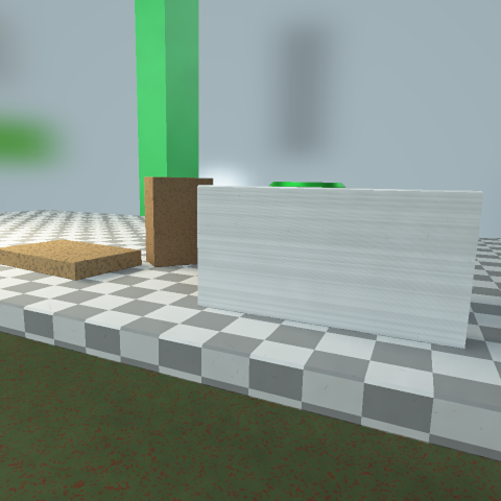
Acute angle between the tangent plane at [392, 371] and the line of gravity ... 90°
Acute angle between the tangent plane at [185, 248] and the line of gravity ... 0°
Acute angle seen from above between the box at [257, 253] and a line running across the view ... 22°
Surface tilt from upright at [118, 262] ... 0°
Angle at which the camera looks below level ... 10°
